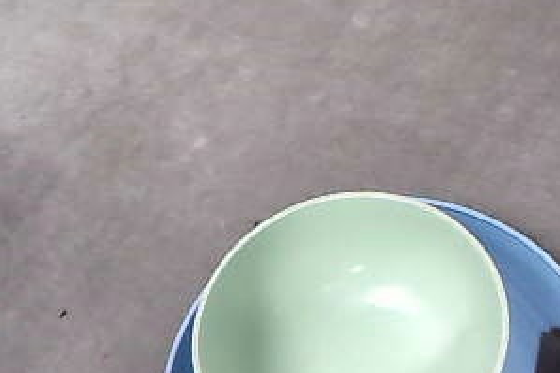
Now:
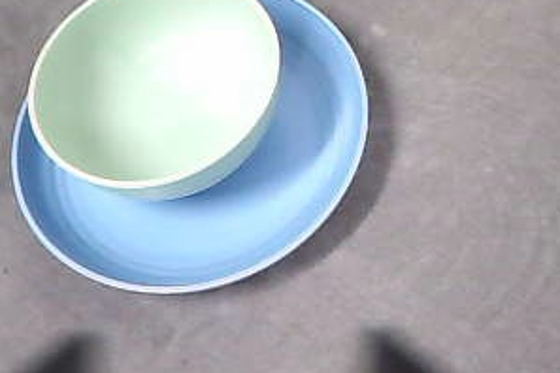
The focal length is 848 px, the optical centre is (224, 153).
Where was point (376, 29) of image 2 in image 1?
hidden
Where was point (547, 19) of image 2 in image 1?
[551, 175]
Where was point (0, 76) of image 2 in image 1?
out of view
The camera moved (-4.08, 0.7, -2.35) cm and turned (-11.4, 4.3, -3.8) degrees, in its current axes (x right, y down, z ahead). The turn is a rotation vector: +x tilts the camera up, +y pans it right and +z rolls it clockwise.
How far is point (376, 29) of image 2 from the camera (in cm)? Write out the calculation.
Match in image 1: hidden, so can't triangulate
Depth ~ 49.4 cm
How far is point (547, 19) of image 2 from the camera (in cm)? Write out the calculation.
Match in image 1: (551, 175)
Lens distortion: small
Corrected for the turn = (551, 175) rotated by (11.4, -4.3, 3.8) degrees = (487, 26)
Disparity in x = 487 - 547 = -60 px
Pixels from centre = 487 - 224 = 263 px
Depth = (focal length * move right - pixels from centre * move ahead) / disparity = (848 * (-4.08) - 263 * (-2.35)) / (-60) = (-3459.84 - (-618.05)) / (-60) = -2841.79 / (-60) = 47.4 cm
